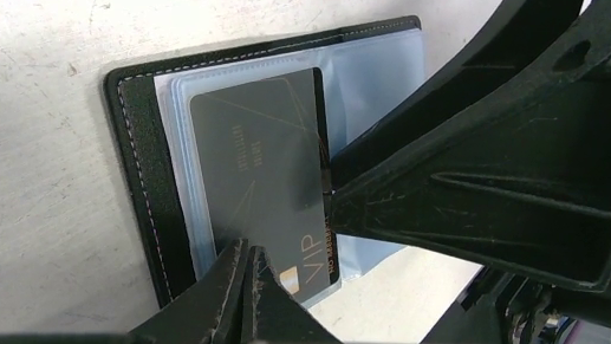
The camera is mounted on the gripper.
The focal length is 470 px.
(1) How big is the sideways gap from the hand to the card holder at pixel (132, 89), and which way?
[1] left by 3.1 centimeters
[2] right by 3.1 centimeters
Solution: 1
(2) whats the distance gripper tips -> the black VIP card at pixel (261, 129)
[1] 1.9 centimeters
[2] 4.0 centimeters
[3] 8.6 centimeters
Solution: 2
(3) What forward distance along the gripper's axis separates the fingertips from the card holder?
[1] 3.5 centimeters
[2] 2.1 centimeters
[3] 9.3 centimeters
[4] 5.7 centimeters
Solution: 2
